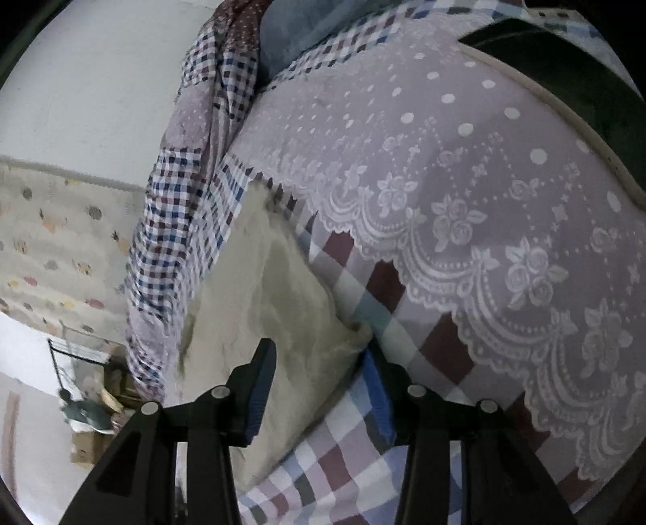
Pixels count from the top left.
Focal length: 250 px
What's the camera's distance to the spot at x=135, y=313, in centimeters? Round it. 82 centimeters.
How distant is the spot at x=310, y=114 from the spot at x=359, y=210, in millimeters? 223 millimeters.
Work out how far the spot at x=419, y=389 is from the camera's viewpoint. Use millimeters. 77 millimeters.
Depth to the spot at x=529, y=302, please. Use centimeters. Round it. 6 centimeters.
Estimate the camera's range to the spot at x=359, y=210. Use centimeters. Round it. 15 centimeters.
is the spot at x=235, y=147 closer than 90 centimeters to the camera Yep.
